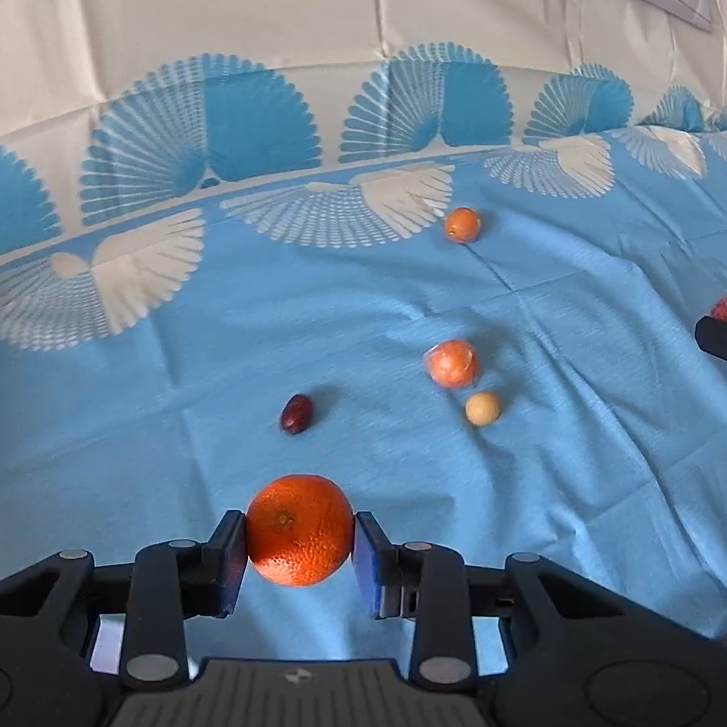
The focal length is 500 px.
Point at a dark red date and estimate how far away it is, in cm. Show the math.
Location: (295, 419)
Endpoints: (288, 433), (307, 396)
Size in pixels = sqrt((307 - 288)^2 + (433 - 396)^2) = 42 px
Real size: about 3.1 cm
Distance from the camera = focal length * real size / size in pixels = 500 * 3.1 / 42 = 36.9 cm
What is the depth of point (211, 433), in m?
0.371
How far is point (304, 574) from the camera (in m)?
0.137
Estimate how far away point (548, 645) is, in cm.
6.1
